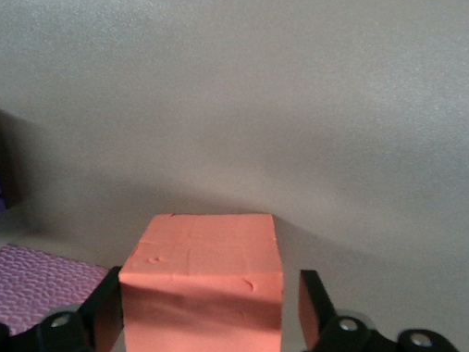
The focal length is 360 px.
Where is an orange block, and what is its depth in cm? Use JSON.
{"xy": [202, 276], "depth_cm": 13.2}
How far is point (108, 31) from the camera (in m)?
0.170
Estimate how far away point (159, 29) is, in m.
0.169
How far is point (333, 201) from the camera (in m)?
0.185
